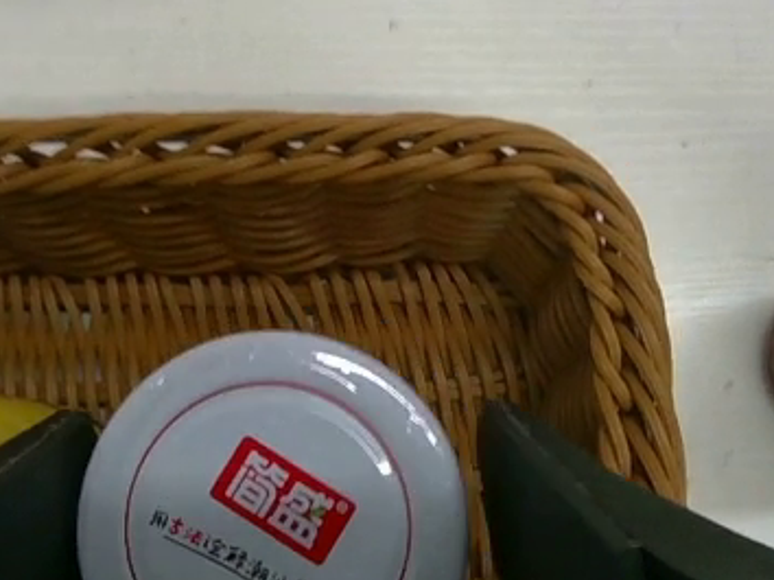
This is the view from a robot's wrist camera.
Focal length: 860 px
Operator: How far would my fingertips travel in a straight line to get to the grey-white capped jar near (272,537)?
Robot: 2.2 cm
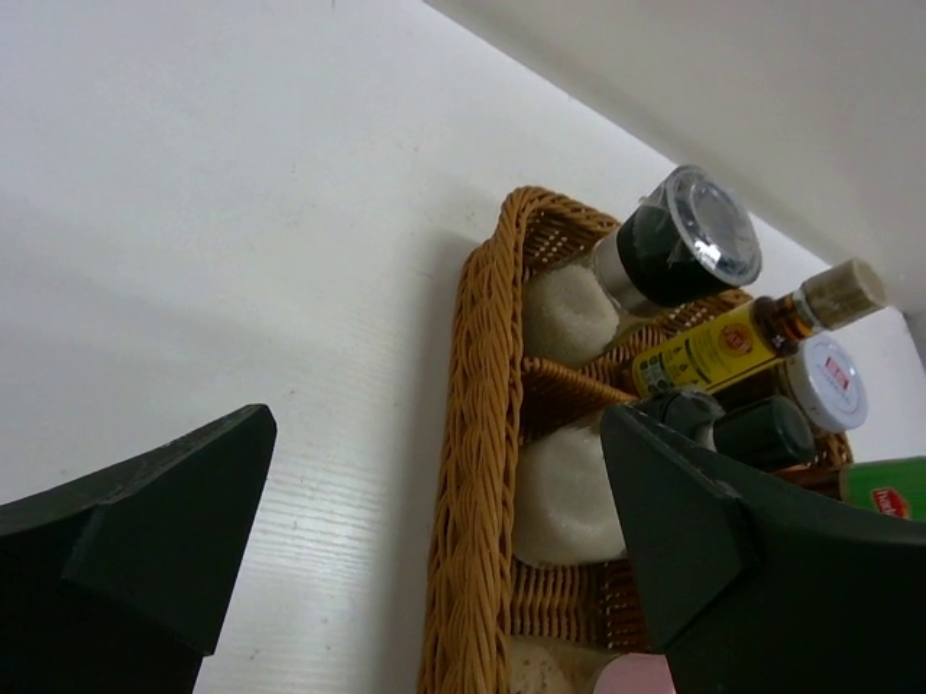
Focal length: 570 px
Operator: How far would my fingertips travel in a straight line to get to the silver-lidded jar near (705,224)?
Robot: 16.8 cm
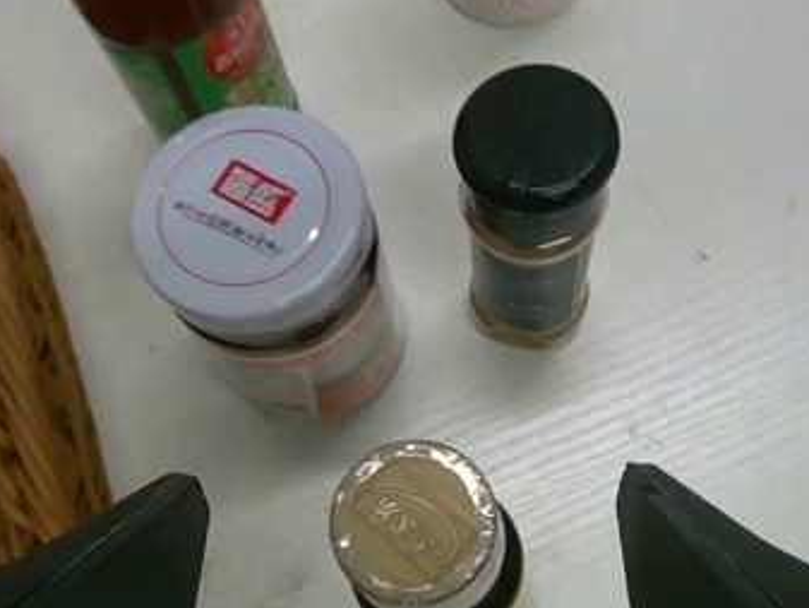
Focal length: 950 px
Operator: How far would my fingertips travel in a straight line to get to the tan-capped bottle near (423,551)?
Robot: 1.9 cm
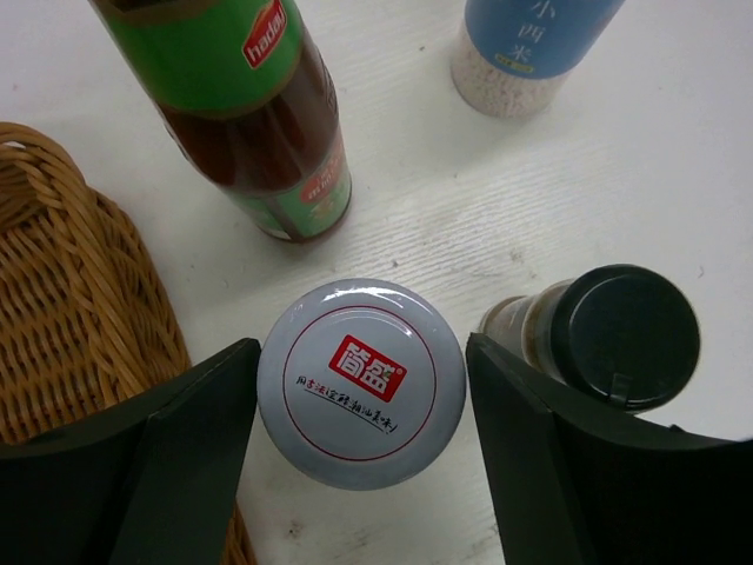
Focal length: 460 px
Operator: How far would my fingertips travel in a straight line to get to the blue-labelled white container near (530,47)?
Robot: 13.5 cm
